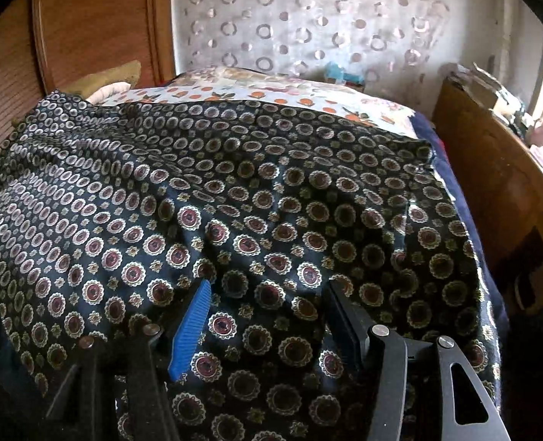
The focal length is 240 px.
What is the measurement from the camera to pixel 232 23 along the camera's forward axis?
1.47 meters

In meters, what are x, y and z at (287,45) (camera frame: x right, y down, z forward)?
(0.128, -1.413, 1.549)

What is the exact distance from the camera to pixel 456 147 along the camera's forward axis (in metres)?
1.20

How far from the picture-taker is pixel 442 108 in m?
1.35

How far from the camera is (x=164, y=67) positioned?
1.07 metres

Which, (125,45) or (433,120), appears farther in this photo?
(433,120)

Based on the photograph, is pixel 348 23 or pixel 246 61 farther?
pixel 246 61

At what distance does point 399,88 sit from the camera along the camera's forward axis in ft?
5.09

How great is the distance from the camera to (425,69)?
4.422 ft

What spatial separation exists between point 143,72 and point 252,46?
108.0 centimetres

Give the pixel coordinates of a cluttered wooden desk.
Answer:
(497, 177)

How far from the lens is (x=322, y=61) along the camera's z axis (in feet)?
5.21

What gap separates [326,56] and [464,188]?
1416 millimetres

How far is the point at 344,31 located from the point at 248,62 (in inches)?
33.50

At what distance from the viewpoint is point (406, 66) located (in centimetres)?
139.9

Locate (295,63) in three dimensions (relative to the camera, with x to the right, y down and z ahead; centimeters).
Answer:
(19.9, -129.2, 164.8)

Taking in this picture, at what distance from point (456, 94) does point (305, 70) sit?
123.2 centimetres

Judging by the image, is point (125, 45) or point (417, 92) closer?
point (125, 45)
